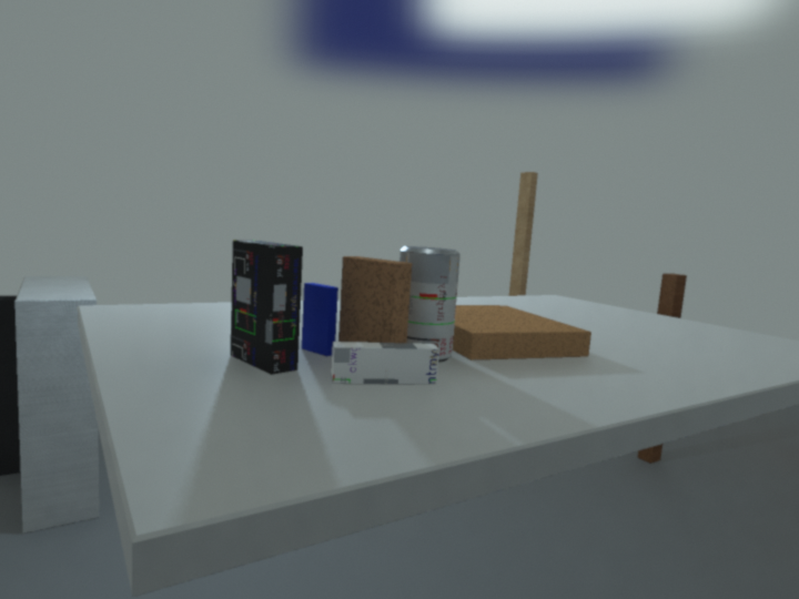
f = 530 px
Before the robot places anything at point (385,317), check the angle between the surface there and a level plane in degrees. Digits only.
90
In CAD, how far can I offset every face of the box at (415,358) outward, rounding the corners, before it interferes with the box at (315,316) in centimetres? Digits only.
7.7
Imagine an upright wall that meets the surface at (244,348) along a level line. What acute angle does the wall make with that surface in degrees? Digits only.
0
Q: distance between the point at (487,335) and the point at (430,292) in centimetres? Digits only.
9.3
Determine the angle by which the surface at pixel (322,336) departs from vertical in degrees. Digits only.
0
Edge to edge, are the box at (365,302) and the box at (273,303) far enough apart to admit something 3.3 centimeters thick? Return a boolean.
true
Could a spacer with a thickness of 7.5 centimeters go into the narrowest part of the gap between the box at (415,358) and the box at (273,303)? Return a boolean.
false
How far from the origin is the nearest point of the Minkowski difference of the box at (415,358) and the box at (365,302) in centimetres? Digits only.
2.7
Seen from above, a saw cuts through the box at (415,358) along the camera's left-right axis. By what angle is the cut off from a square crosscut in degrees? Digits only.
78
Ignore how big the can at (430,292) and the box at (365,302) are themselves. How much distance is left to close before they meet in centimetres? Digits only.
1.8
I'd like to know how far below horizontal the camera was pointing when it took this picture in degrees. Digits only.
8
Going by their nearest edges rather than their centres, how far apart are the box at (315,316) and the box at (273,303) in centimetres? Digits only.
5.1
